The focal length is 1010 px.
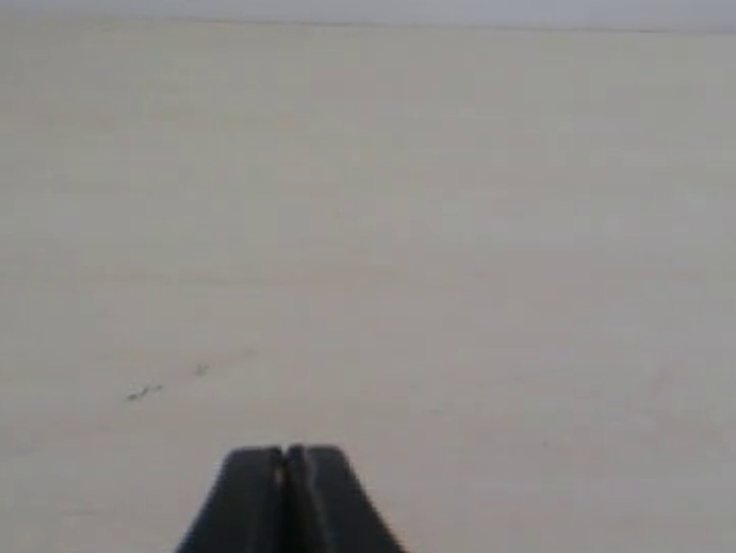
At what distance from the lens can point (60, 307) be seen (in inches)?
16.06

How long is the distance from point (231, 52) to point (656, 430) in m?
0.360

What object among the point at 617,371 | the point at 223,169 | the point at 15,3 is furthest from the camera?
the point at 15,3

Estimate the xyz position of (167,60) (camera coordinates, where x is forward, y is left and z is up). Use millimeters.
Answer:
(606, 122, 132)

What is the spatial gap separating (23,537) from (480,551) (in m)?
0.146

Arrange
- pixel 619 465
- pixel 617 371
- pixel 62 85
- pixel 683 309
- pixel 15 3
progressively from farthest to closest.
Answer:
pixel 15 3, pixel 62 85, pixel 683 309, pixel 617 371, pixel 619 465

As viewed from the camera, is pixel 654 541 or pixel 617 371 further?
pixel 617 371

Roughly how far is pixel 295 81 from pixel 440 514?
12.97 inches

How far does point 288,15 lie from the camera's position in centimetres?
65.8

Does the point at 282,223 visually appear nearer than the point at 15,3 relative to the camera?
Yes

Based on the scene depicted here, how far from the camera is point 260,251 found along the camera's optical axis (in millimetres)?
455

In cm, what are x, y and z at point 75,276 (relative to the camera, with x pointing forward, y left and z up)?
(42.5, 12.6, 0.0)

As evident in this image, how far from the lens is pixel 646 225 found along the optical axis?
0.506 m

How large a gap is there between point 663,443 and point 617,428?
0.053ft

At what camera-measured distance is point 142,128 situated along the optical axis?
536 mm

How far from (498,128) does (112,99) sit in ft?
0.714

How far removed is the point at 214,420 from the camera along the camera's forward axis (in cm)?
36.6

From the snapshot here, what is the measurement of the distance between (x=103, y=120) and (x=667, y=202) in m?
0.297

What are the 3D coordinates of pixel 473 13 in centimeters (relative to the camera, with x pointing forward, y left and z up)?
(67.5, -6.9, 17.4)

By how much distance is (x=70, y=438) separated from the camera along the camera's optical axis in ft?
1.152

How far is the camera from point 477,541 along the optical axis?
337 millimetres

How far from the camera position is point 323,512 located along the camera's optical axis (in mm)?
98

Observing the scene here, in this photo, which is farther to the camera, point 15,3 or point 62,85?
point 15,3
